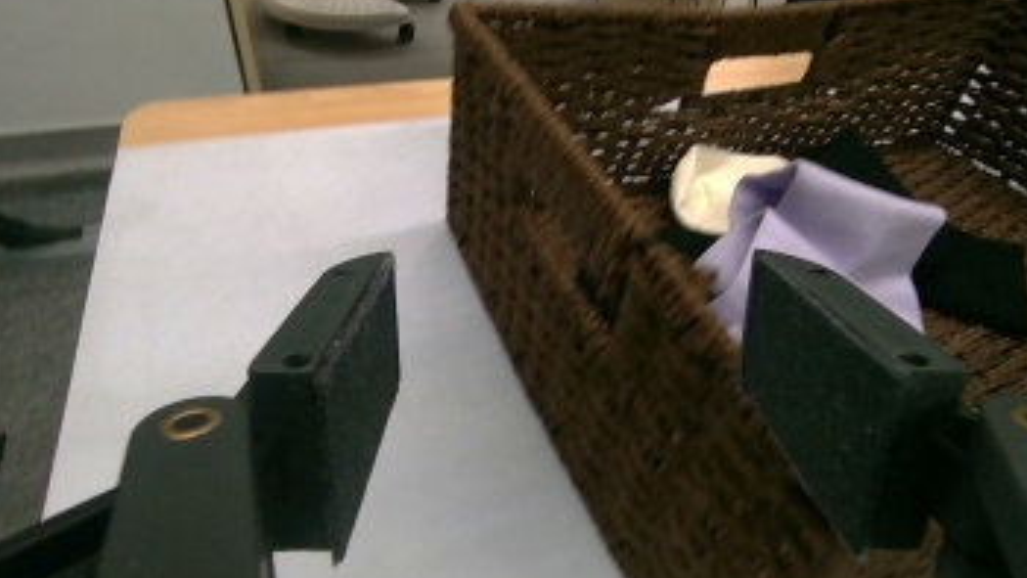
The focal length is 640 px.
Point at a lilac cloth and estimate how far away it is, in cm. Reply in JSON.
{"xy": [808, 212], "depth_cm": 30.3}
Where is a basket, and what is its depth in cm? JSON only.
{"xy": [969, 71], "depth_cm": 43.6}
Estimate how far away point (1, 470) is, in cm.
100.6
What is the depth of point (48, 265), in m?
1.339
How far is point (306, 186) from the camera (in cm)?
39.7
